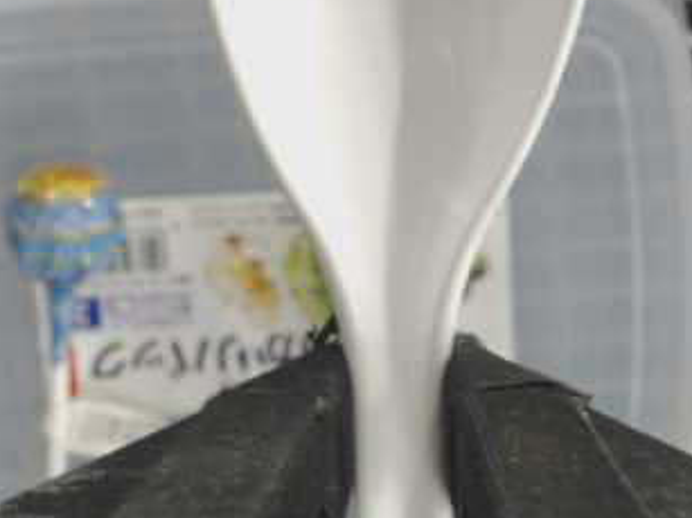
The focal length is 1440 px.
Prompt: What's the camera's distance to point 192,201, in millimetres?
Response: approx. 352 millimetres

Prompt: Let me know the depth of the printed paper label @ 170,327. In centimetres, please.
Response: approx. 35.3 centimetres

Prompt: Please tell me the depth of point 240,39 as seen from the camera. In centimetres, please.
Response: approx. 16.4 centimetres

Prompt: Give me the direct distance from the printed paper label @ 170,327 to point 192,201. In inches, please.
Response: approx. 1.2 inches

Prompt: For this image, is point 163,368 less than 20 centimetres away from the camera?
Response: nope

